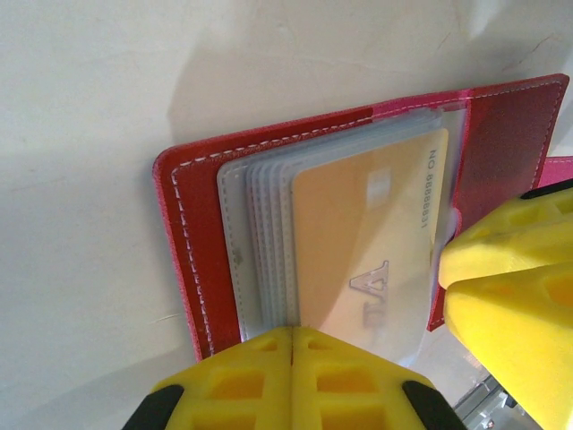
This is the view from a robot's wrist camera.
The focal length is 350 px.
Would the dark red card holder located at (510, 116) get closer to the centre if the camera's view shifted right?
yes
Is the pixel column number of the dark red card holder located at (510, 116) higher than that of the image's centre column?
yes
